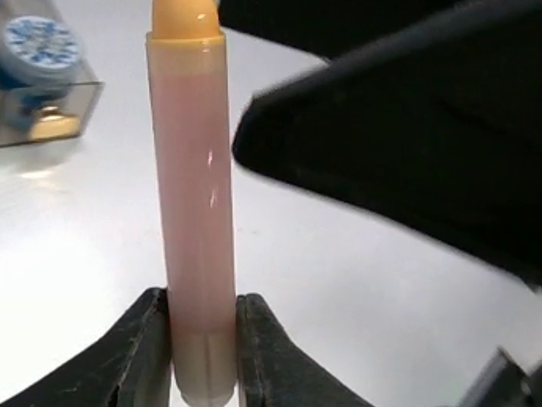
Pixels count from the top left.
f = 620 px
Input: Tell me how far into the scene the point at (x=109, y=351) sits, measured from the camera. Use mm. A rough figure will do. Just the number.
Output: 100
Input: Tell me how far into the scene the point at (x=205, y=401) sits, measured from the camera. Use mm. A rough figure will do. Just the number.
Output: 126
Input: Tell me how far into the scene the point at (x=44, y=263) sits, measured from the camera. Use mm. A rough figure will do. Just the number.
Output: 443
